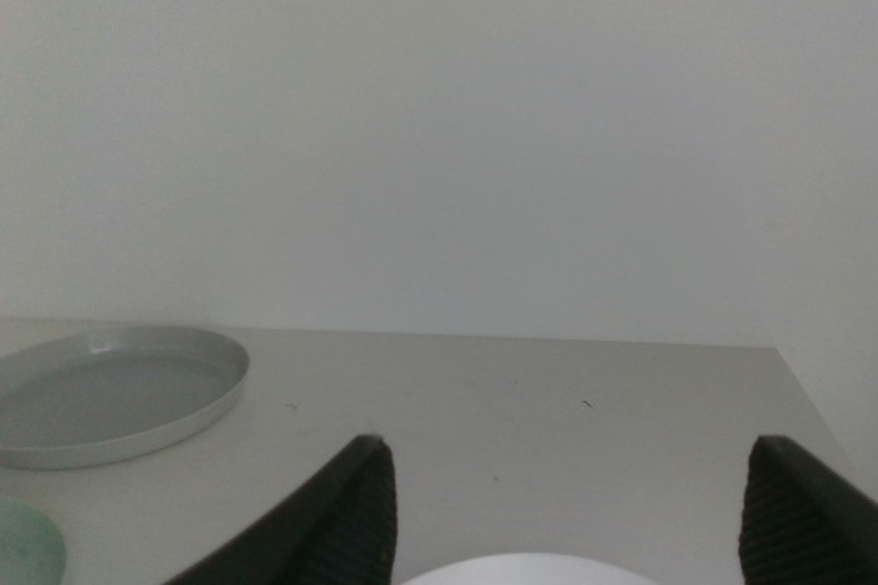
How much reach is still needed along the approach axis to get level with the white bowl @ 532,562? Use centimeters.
Something like 18.9 cm.
